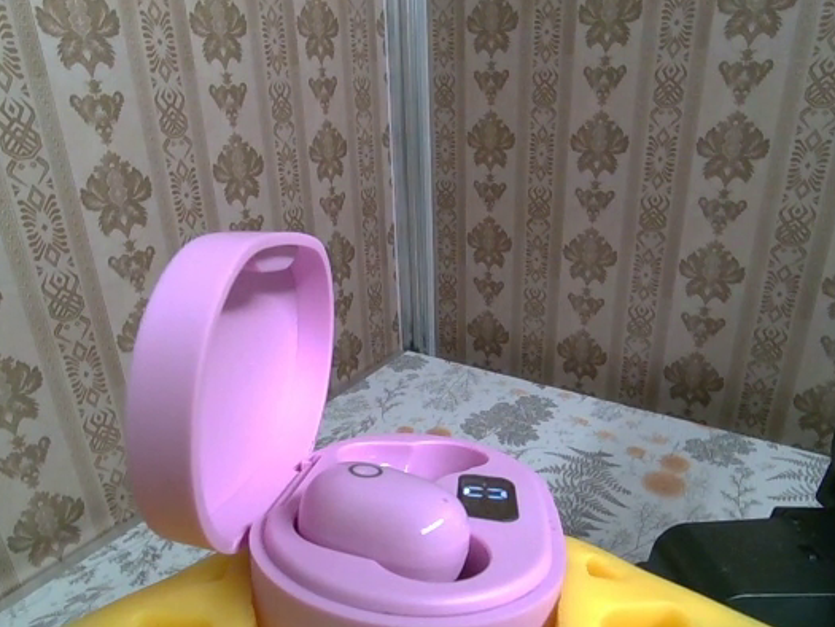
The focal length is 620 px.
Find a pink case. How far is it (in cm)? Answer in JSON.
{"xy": [404, 603], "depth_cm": 6.5}
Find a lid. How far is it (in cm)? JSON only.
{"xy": [221, 382], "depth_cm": 8.8}
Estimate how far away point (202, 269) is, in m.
0.071
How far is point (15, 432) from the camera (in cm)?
51.9
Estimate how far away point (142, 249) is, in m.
0.581
